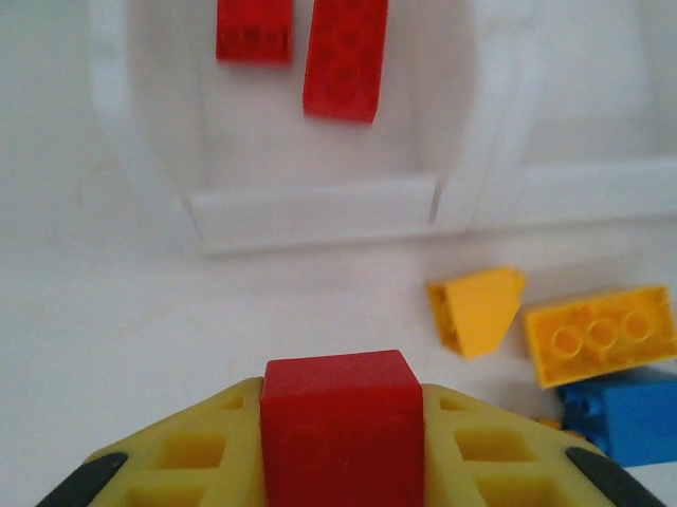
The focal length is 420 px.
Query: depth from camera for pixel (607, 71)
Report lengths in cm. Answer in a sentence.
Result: In camera coordinates, pixel (607, 71) has a depth of 20.5 cm.
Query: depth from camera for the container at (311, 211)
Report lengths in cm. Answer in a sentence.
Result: In camera coordinates, the container at (311, 211) has a depth of 15.5 cm.
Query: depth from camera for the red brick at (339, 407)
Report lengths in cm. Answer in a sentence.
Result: In camera coordinates, the red brick at (339, 407) has a depth of 7.9 cm.
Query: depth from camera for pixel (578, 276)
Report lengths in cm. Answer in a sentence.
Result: In camera coordinates, pixel (578, 276) has a depth of 20.0 cm.
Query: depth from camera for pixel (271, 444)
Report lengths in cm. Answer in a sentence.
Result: In camera coordinates, pixel (271, 444) has a depth of 7.2 cm.
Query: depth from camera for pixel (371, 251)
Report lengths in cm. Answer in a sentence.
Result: In camera coordinates, pixel (371, 251) has a depth of 19.6 cm.
